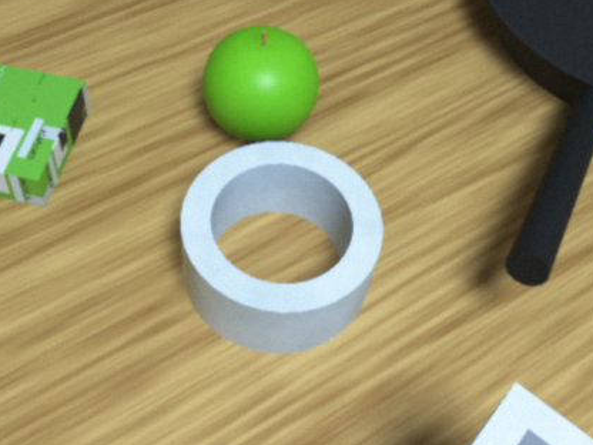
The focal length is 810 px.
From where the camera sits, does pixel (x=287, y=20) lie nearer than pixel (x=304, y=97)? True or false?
false
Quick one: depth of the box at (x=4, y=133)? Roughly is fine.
Looks like 47 cm.
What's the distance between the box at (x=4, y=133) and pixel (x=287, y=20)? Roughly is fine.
Just about 22 cm.
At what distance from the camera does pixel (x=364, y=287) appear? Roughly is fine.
The camera is 43 cm from pixel (x=364, y=287).
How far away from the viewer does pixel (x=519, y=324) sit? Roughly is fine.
Close to 46 cm.
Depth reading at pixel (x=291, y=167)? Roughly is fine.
45 cm, roughly.
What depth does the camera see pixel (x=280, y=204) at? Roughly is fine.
49 cm.
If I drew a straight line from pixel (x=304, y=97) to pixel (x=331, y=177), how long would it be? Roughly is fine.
Just about 6 cm.
